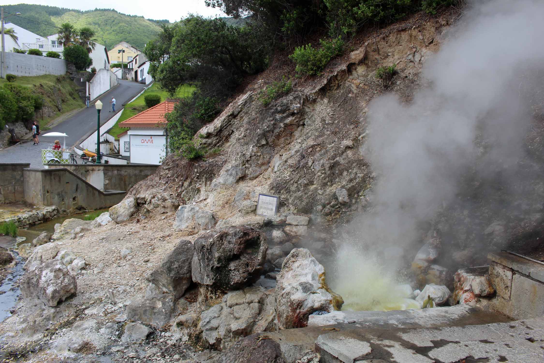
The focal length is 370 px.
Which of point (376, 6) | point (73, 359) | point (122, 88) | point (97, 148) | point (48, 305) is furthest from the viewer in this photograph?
point (122, 88)

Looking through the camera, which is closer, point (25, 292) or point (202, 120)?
point (25, 292)

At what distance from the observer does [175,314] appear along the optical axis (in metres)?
5.07

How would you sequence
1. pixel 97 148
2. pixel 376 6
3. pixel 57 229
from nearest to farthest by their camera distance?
1. pixel 376 6
2. pixel 57 229
3. pixel 97 148

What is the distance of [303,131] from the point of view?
784cm

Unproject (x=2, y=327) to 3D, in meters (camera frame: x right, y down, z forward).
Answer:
(-3.91, 2.12, 5.42)

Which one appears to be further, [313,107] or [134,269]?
[313,107]

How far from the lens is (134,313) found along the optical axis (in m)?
5.09

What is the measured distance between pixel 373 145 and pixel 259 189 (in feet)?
7.75

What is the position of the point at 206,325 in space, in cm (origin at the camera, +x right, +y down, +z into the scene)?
(-80, 175, 455)

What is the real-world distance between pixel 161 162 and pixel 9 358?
30.8ft

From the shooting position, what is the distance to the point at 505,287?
3.98 meters

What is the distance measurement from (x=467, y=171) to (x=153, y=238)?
224 inches

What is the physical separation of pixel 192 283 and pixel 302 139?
373 centimetres

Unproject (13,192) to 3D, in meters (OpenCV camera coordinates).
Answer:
(-9.46, 0.42, 13.70)

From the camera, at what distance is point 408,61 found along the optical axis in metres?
7.11

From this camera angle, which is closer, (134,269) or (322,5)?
(134,269)

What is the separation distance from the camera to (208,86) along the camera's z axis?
35.8 ft

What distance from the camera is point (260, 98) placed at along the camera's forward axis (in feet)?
28.0

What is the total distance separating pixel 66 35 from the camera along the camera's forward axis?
1672 inches

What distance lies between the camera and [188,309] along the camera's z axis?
5.12 meters

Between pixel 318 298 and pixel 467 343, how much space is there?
4.80ft

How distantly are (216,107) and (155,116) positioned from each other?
9016 mm
